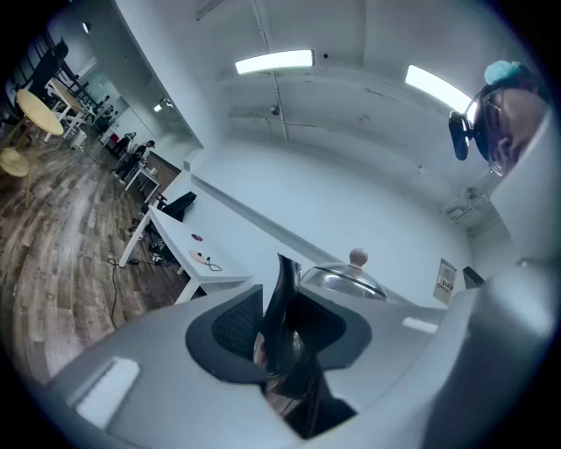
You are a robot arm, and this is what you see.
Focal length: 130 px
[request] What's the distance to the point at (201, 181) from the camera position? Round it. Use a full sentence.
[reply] From the lens, the point at (201, 181) is about 2.66 m away.
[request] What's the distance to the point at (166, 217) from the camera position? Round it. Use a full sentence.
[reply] From the lens, the point at (166, 217) is about 1.17 m away.
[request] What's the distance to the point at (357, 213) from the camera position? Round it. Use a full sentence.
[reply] From the lens, the point at (357, 213) is about 1.62 m away.
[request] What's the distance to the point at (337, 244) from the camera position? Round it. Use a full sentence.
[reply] From the lens, the point at (337, 244) is about 1.51 m away.
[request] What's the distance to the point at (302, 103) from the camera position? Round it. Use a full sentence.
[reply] From the lens, the point at (302, 103) is about 1.84 m away.
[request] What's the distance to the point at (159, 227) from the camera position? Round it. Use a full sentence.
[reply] From the lens, the point at (159, 227) is about 0.87 m away.
